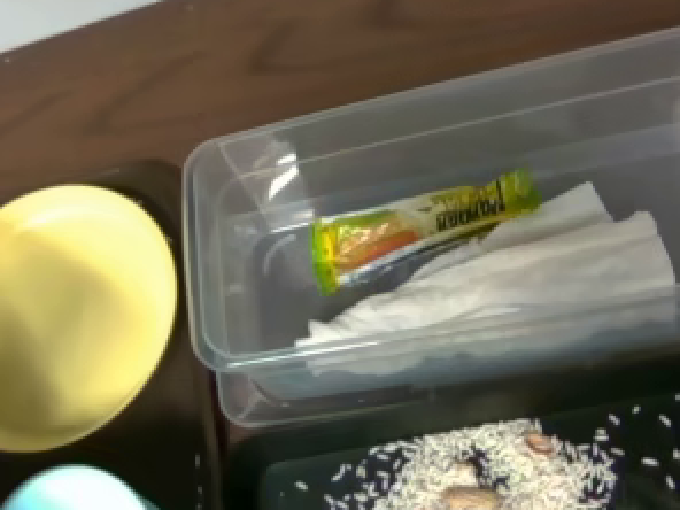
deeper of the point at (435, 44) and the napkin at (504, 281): the point at (435, 44)
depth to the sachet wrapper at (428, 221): 44.3 cm
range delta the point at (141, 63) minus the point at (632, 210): 11.4 cm
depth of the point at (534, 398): 41.1 cm
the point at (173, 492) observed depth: 42.1 cm
